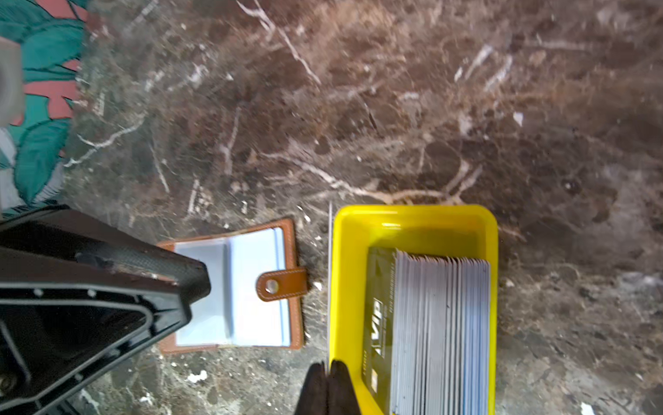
Q1. Say the depth of the surface at column 643, row 376. Measure in cm.
A1. 15.0 centimeters.

Q2. Pick the nearer of the surface at column 199, row 161 and the surface at column 543, row 295.
A2. The surface at column 543, row 295, by the look of it.

Q3. How far from the camera would you say the surface at column 470, row 100 is in cm?
A3. The camera is 20.6 centimeters from the surface at column 470, row 100.

Q4. Which has the lower depth value, the surface at column 170, row 81 or the surface at column 285, row 6?
A4. The surface at column 285, row 6 is in front.

Q5. What distance is the surface at column 463, row 58 from the camera at in cm?
A5. 21.1 centimeters or so.

Q6. Measure the straight-line distance from the surface at column 170, row 81 to the surface at column 199, row 161. Measure in cm.
A6. Around 13.9 centimeters, point to point.

Q7. How far apart, point to point, are the surface at column 643, row 376 and the surface at column 285, row 6 in cm?
A7. About 37.5 centimeters apart.

